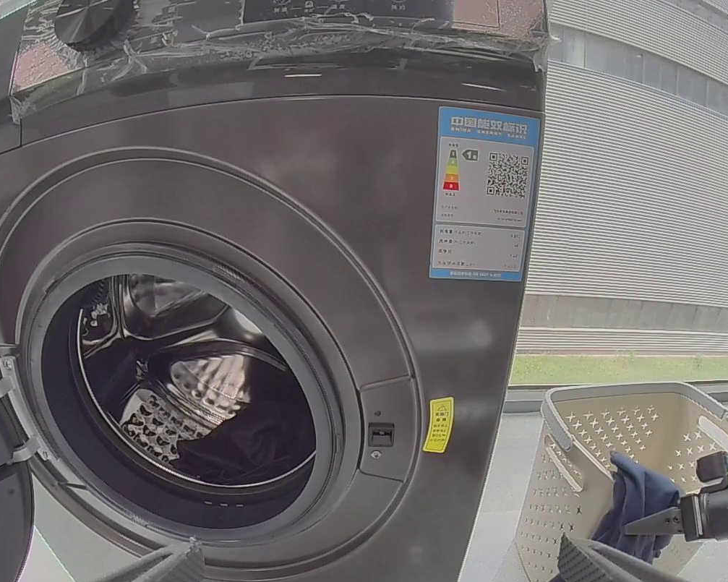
Depth of pixel column 679, row 199 from the viewer? 39.6in
What's the distance from my viewpoint to pixel column 618, row 356? 45.6in
does pixel column 549, row 322 sit closer to the lens than pixel column 690, row 429 does
Write 1 for yes and 0 for no. 0
Compare the depth of pixel column 494, row 247 and pixel column 458, row 538. Which is farther? pixel column 458, row 538
Could you estimate how far pixel column 199, row 533 is from the camera? 13.4in
how far between pixel column 679, row 199 and pixel column 690, row 429 32.7in
